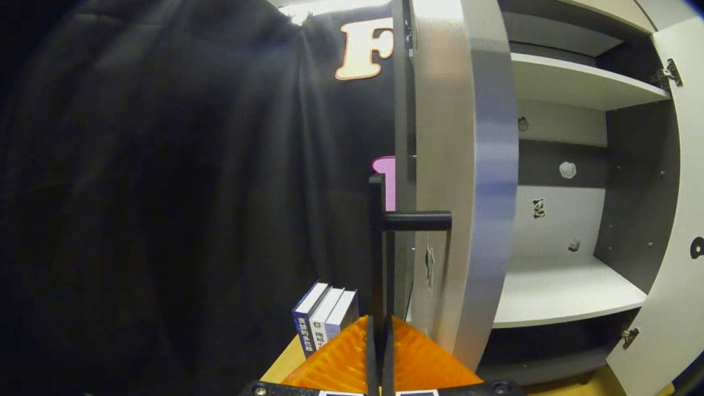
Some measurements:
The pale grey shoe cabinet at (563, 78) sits 29cm from the camera.
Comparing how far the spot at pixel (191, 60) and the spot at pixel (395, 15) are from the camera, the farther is the spot at pixel (191, 60).
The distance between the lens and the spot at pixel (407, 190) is 31cm.
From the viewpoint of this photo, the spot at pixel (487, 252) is 9cm away.
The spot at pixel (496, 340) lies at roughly 50cm from the camera.
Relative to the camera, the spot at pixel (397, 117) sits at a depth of 30cm.
